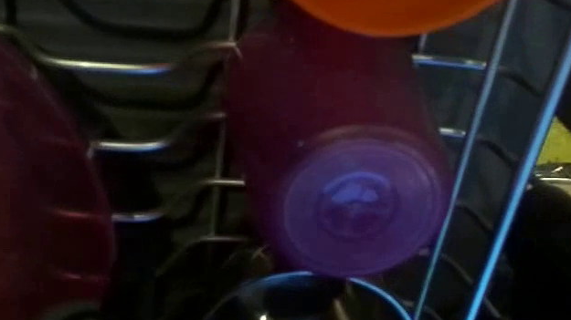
<question>Based on this photo, what's the distance between pixel <153, 141> and the purple cup at <346, 200>? Report lengths in inches. Round it.</question>
<answer>5 inches</answer>
<question>Based on this photo, what's the distance between pixel <375, 134> and pixel <58, 230>? Report lengths in inches. Round it.</question>
<answer>5 inches</answer>
<question>Based on this photo, what's the distance between pixel <426, 49> and pixel <353, 246>? Report lengths in inches. Round it.</question>
<answer>4 inches</answer>
<question>Based on this photo, what's the distance between pixel <23, 229> and pixel <569, 229>? Report lengths in inches. Round it.</question>
<answer>8 inches</answer>
